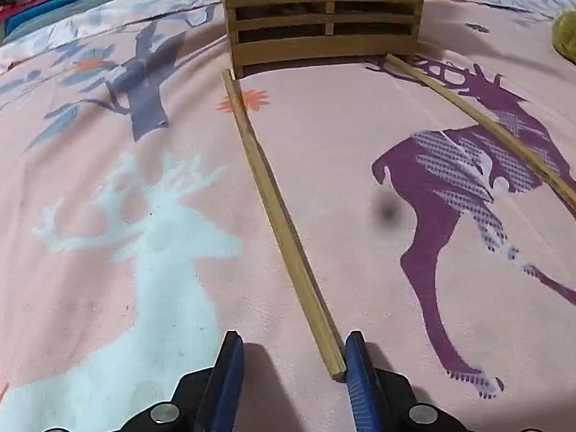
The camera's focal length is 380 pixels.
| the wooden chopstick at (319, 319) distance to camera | 13.3 cm |
